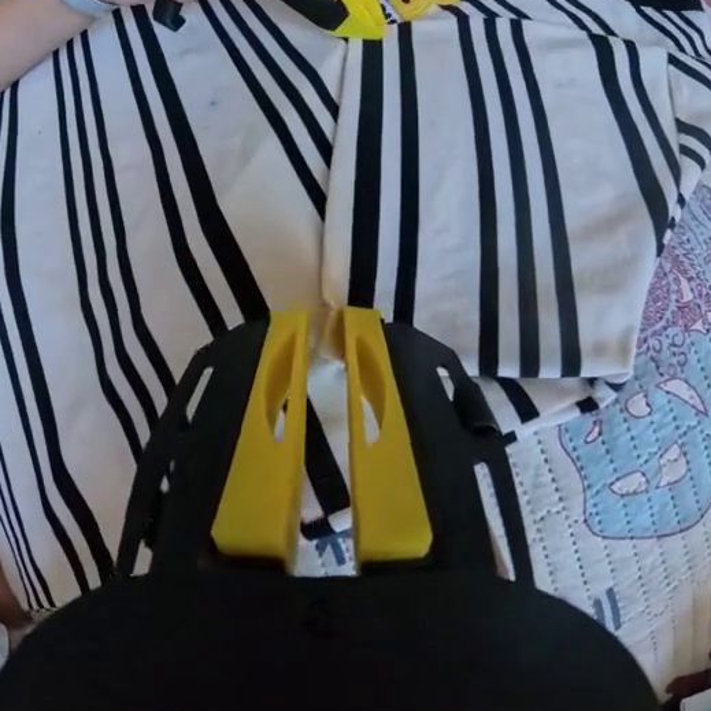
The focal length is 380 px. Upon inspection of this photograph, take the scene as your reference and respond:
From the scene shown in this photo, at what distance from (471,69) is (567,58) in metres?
0.07

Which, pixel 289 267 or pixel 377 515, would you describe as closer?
pixel 377 515

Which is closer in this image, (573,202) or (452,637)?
(452,637)

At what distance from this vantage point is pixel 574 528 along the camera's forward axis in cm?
15.2

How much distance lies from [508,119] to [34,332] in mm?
299

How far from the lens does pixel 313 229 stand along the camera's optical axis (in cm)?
17.7

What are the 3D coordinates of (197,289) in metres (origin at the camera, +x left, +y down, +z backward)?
(0.078, -0.032, -0.179)

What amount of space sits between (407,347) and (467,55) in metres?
0.20

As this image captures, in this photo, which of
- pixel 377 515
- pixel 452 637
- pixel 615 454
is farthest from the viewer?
pixel 615 454

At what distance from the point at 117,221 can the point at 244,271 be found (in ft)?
0.31

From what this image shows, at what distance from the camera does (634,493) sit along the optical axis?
149mm

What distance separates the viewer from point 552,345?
0.15 m

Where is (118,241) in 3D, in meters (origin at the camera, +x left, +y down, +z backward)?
(0.136, -0.063, -0.188)

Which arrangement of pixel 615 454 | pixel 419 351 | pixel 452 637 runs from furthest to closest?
pixel 615 454
pixel 419 351
pixel 452 637

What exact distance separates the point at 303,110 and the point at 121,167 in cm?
12.2

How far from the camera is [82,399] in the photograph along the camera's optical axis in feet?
0.59

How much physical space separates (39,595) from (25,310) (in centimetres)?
19.0

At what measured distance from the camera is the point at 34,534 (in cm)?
17.4

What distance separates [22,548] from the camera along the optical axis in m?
0.18

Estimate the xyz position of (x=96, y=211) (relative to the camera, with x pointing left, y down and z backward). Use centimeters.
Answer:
(15.9, -8.6, -19.3)

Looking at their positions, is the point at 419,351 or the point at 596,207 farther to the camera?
the point at 596,207

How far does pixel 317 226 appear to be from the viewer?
0.18 metres

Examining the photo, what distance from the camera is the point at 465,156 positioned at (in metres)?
0.17
